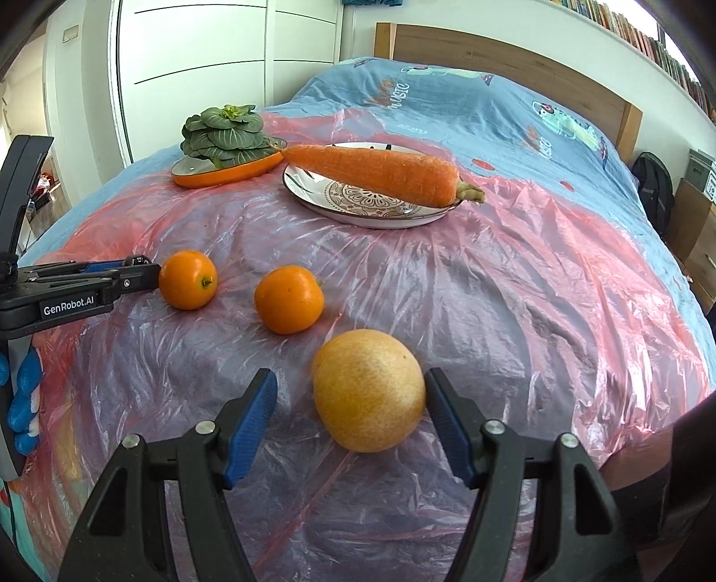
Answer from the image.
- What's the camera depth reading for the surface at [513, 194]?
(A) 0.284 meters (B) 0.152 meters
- A
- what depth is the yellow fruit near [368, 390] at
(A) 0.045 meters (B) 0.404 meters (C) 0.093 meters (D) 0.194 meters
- C
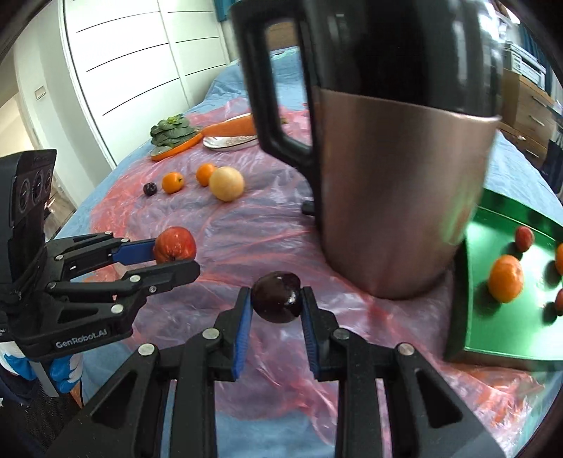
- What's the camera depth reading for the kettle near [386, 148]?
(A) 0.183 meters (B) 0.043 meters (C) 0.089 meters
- C
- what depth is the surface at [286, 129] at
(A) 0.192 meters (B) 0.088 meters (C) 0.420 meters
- C
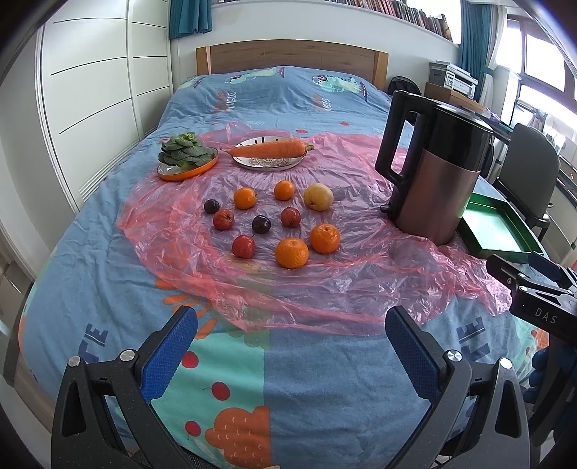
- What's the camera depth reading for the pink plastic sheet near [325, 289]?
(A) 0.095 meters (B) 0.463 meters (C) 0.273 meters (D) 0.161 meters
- C
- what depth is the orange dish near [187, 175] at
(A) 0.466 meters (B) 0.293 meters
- A
